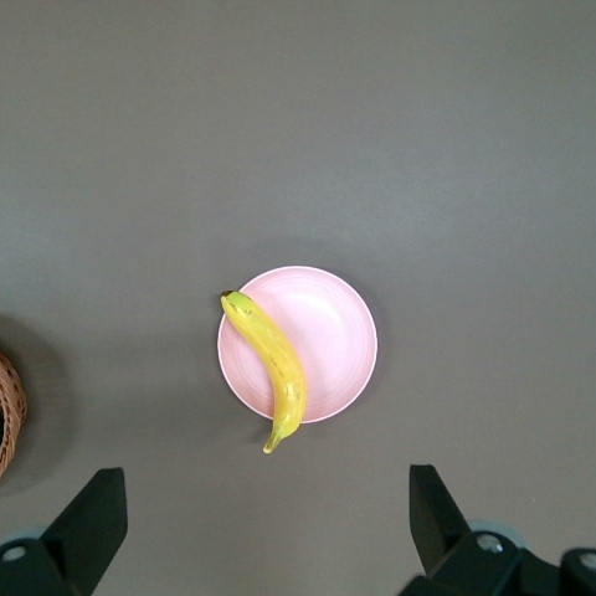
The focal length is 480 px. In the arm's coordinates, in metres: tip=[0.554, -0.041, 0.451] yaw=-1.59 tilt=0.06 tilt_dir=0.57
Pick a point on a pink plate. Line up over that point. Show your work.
Pink plate: pixel (317, 309)
Where the gripper would land: (300, 324)
Offset right in the image ≈ 0.022 m
Offset up in the image ≈ 0.018 m
Image right, in the arm's axes = (cos(yaw), sin(yaw)) = (cos(-1.59), sin(-1.59)) = (-0.019, -1.000)
Image up, in the arm's axes = (-sin(yaw), cos(yaw)) = (1.000, -0.019)
Move = offset right × image right + offset up × image up = 0.022 × (-0.019, -1.000) + 0.018 × (1.000, -0.019) = (0.018, -0.022) m
Goal = tip + move = (0.554, -0.041) + (0.018, -0.022) = (0.572, -0.063) m
Distance to move = √(0.018² + (-0.022)²) = 0.028 m
Lined up already (within 0.02 m)? 0.028 ≥ 0.02, so no
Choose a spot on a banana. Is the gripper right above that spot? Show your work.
Banana: pixel (245, 316)
Where the gripper would land: (300, 324)
Offset right in the image ≈ -0.062 m
Offset up in the image ≈ 0.016 m
Image right, in the arm's axes = (cos(yaw), sin(yaw)) = (cos(-1.59), sin(-1.59)) = (-0.019, -1.000)
Image up, in the arm's axes = (-sin(yaw), cos(yaw)) = (1.000, -0.019)
Move = offset right × image right + offset up × image up = -0.062 × (-0.019, -1.000) + 0.016 × (1.000, -0.019) = (0.017, 0.062) m
Goal = tip + move = (0.554, -0.041) + (0.017, 0.062) = (0.571, 0.021) m
Distance to move = √(0.017² + 0.062²) = 0.064 m
Lined up (within 0.02 m)? 0.064 ≥ 0.02, so no
